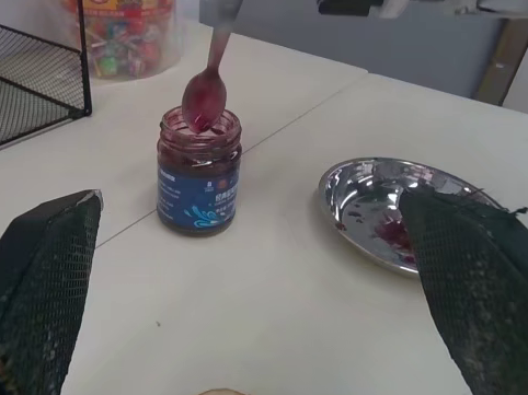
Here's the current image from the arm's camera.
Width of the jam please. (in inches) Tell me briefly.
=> I'd say 2.1 inches.
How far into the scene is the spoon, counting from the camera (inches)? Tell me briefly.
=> Somewhere near 10.5 inches.
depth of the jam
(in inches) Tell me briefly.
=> Looks like 10.7 inches.
